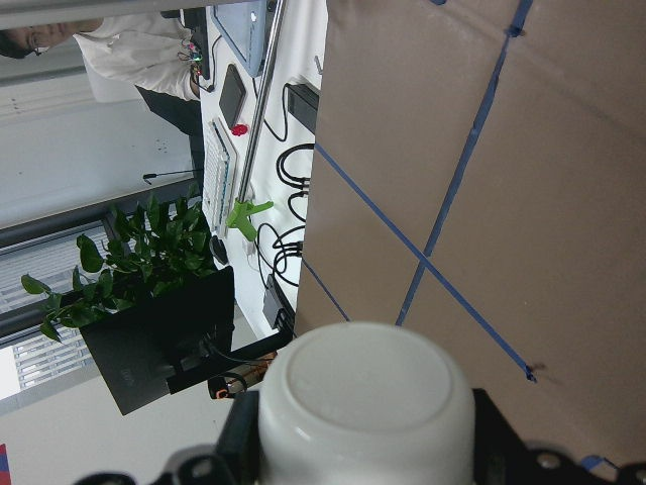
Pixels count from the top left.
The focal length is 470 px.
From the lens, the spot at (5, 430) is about 86.7 inches away.
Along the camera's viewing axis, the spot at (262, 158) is 40.3 inches out.
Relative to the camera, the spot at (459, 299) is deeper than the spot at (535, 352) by 2.7 inches.
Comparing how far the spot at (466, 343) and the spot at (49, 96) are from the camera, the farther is the spot at (49, 96).
